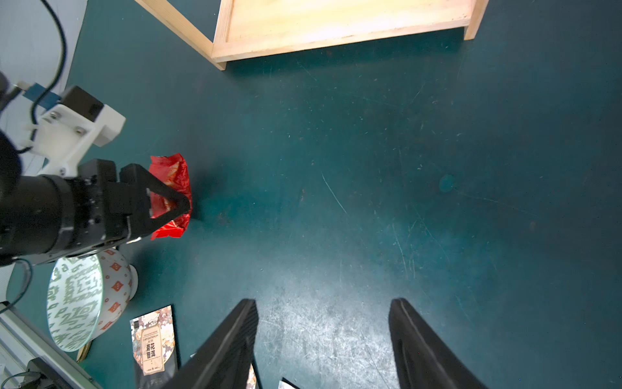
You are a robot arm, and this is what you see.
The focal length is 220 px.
Prompt: Scanning this image left to right, as in English, would you reach the round patterned bowl at (78, 301) before or after the centre?
A: after B: before
Response: B

Prompt: Someone who gets it wrong says the red sachet at (169, 168) is on which side of the gripper in the camera view, right or left?
A: left B: right
Response: B

Prompt: Suppose the red sachet at (169, 168) was the goal and the gripper had been traveling to the left as the camera sees it. Has it overshot or stopped short?
A: overshot B: stopped short
Response: B

